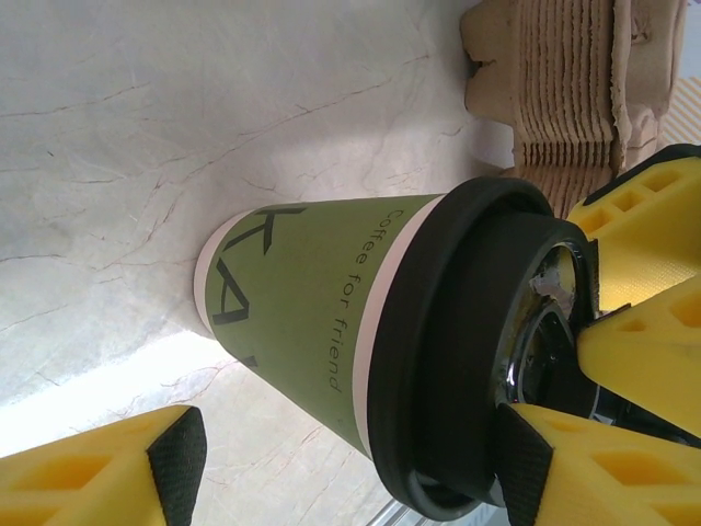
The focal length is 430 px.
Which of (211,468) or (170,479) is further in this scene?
(211,468)

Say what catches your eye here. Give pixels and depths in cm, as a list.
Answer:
- desk (163, 133): 15.0 cm

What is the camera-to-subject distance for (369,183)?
0.228m

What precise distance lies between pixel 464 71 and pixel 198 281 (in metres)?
0.215

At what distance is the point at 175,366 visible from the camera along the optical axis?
0.168 m

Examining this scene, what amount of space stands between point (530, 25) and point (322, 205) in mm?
160

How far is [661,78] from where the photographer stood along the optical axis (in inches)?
10.13

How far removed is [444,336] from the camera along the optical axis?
3.37 inches

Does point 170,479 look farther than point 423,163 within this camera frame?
No

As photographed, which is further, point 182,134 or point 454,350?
point 182,134

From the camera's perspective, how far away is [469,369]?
0.267ft

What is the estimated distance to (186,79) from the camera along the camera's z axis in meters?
0.153

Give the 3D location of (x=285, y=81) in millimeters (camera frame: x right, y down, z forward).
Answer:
(-25, -78, 182)

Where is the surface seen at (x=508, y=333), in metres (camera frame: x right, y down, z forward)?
(0.031, 0.013, 0.082)

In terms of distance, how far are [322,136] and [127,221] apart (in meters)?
0.095

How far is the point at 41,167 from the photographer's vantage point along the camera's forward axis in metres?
0.127

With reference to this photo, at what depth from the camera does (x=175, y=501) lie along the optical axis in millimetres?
79

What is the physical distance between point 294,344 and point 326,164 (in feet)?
0.380
